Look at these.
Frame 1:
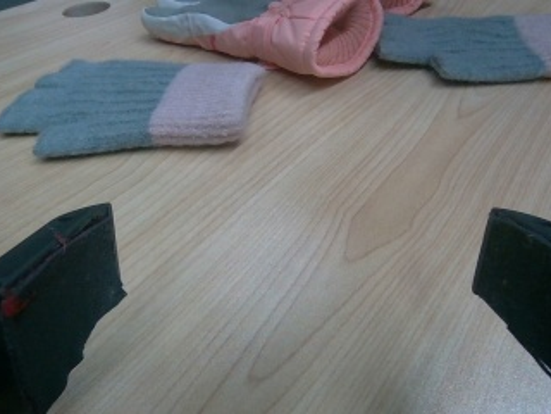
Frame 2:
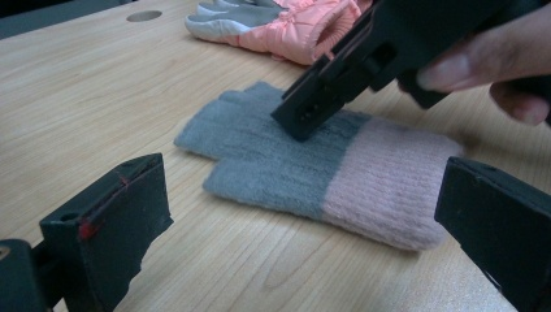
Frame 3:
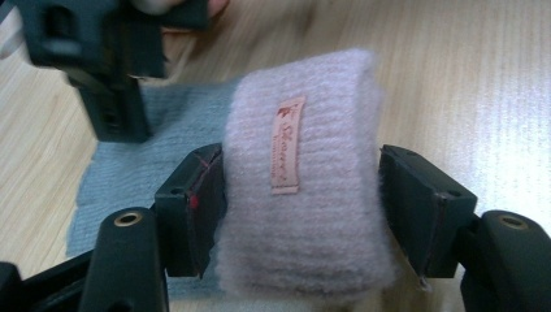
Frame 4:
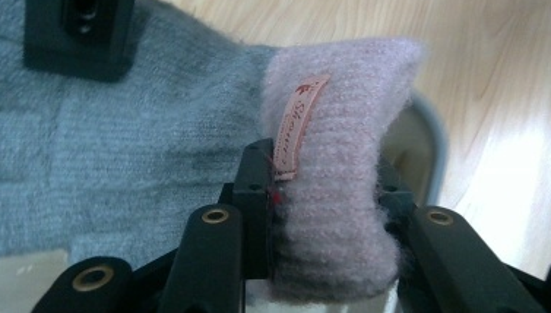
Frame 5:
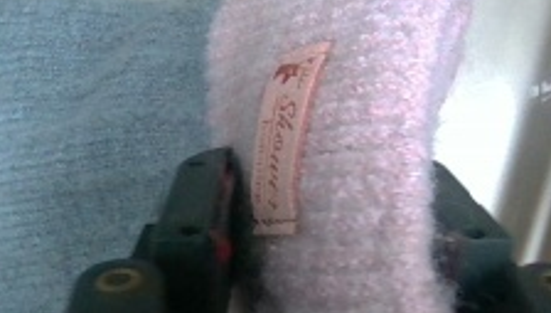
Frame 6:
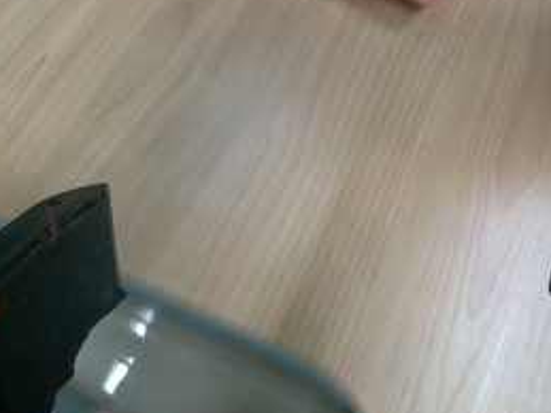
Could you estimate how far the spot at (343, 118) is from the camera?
Approximately 26.0cm
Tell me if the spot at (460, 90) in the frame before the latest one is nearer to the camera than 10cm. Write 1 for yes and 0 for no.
0
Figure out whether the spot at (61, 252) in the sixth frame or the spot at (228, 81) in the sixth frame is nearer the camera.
The spot at (61, 252) in the sixth frame
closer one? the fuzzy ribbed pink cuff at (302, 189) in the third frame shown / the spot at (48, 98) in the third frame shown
The fuzzy ribbed pink cuff at (302, 189) in the third frame shown
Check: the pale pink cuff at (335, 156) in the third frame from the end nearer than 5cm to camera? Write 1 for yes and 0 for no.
0
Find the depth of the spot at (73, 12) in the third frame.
Approximately 8.3cm
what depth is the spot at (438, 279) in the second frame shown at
Approximately 12.1cm
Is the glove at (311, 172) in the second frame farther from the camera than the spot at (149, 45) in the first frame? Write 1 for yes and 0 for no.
0
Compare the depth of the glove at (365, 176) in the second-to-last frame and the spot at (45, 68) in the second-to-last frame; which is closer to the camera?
The glove at (365, 176) in the second-to-last frame
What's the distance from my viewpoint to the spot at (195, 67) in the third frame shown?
Approximately 18.1cm
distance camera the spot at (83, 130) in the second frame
Approximately 21.0cm
